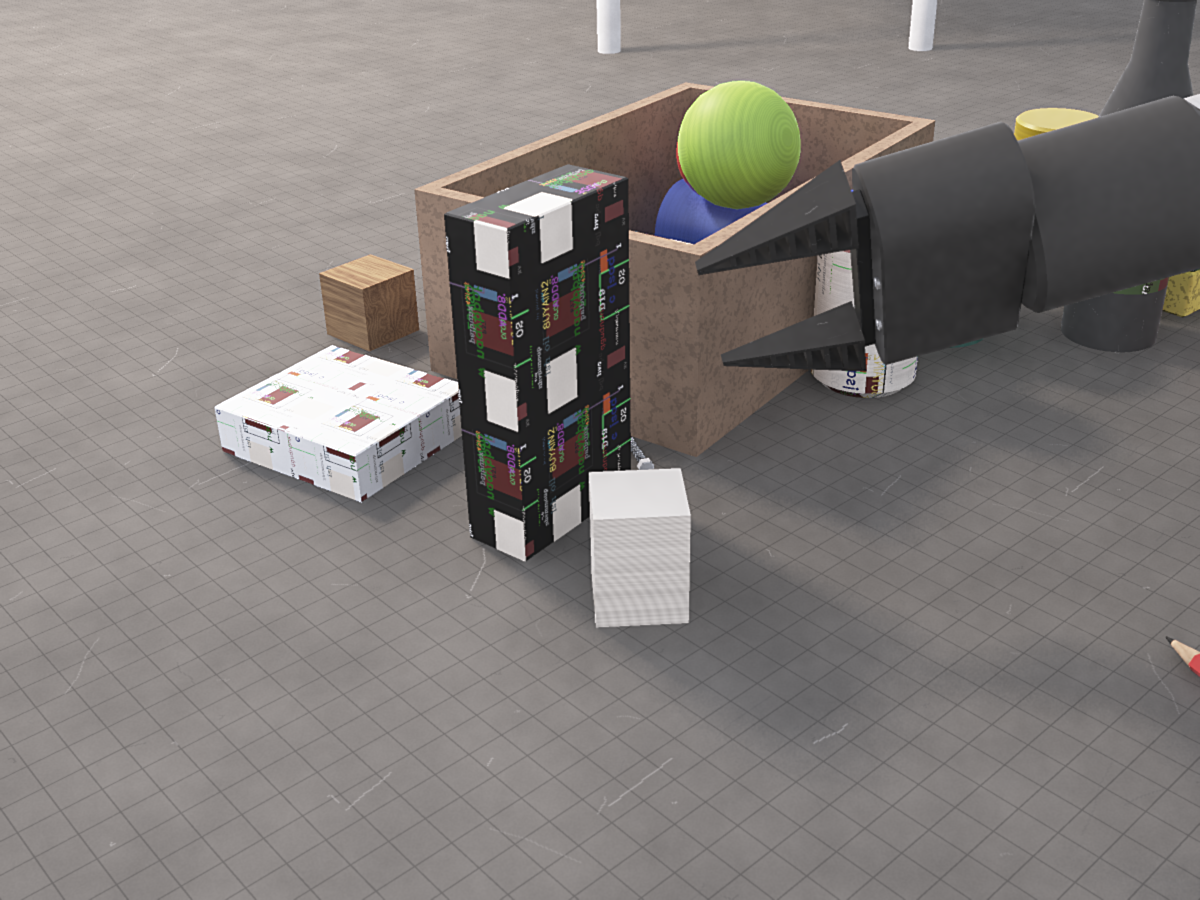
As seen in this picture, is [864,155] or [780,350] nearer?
[780,350]

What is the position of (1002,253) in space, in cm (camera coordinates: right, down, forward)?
(15.7, -7.7, 51.1)

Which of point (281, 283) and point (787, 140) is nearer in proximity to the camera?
point (787, 140)

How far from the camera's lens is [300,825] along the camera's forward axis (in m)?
0.495

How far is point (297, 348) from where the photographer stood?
2.856 feet

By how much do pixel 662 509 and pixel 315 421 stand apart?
0.234 metres

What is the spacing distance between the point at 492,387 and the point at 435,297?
0.705 feet

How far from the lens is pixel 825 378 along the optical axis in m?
0.794

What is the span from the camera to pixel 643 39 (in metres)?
1.668

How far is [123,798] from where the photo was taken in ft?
1.672

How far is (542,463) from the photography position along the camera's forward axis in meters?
0.632

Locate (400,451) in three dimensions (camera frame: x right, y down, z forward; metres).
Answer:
(-0.109, 0.001, 0.714)

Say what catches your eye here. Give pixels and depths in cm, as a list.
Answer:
- cube (369,302): 85.0 cm

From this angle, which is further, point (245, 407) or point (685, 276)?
point (245, 407)

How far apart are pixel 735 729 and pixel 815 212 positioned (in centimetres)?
21.1

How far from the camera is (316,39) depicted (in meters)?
1.707

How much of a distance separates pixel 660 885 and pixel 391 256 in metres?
0.654

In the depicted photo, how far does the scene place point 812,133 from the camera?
93.1 centimetres
